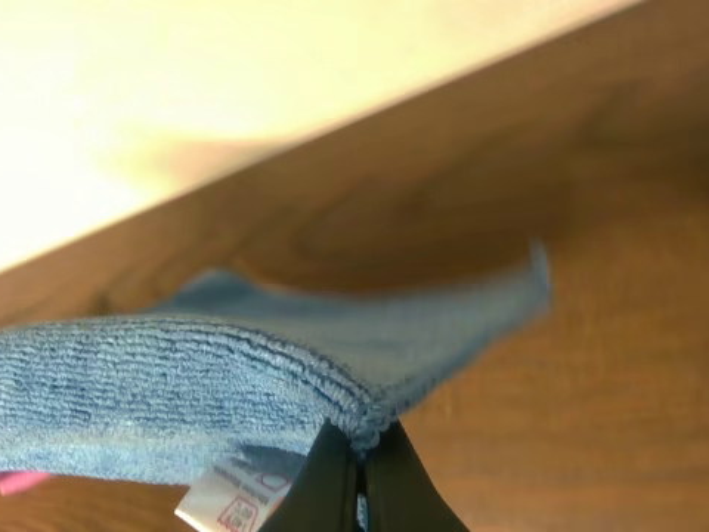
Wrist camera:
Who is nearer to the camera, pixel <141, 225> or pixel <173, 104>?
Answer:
pixel <173, 104>
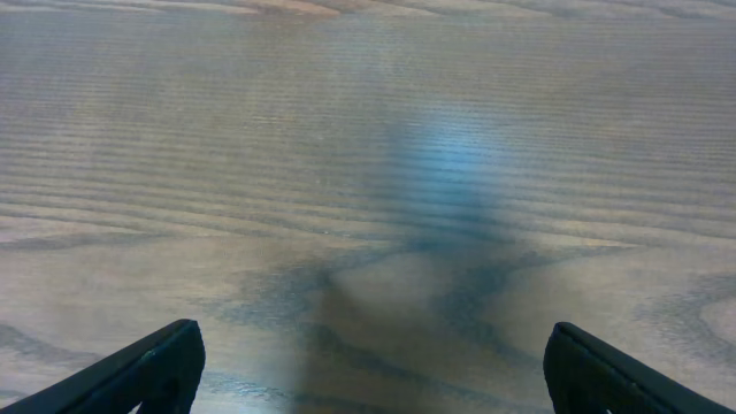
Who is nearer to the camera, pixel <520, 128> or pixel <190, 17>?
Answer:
pixel <520, 128>
